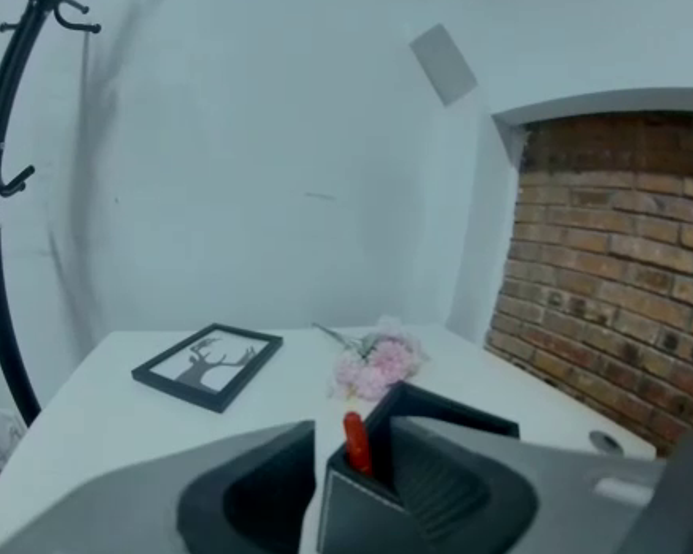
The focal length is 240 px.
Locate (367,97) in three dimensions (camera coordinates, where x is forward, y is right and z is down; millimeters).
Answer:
(568, 57, -482)

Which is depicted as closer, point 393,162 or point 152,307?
point 152,307

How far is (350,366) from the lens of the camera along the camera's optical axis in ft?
1.00

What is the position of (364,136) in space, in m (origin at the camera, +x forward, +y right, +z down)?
(0.588, 0.047, -0.368)

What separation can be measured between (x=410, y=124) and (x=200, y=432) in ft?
2.70

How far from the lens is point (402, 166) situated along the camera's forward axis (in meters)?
0.65

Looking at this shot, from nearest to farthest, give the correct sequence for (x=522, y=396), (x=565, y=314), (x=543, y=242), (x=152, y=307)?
(x=522, y=396) < (x=152, y=307) < (x=565, y=314) < (x=543, y=242)

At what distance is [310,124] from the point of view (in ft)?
1.72

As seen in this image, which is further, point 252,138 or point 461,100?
point 461,100

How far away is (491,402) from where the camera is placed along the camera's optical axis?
304mm

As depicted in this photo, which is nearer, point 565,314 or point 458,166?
point 565,314

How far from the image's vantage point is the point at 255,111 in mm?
467

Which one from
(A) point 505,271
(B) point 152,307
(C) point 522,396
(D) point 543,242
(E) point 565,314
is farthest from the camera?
(A) point 505,271

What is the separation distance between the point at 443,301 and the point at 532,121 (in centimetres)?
59.4

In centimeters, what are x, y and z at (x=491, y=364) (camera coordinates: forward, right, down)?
(43.2, 30.3, 17.7)

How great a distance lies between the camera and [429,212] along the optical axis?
709mm

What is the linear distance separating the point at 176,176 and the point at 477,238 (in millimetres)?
750

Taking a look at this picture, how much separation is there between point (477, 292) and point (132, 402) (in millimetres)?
803

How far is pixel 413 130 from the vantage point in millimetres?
644

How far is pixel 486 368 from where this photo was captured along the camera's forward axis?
0.42 metres

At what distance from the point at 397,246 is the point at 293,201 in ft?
1.05

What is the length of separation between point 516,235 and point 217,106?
0.85 m

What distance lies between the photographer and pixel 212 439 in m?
0.19
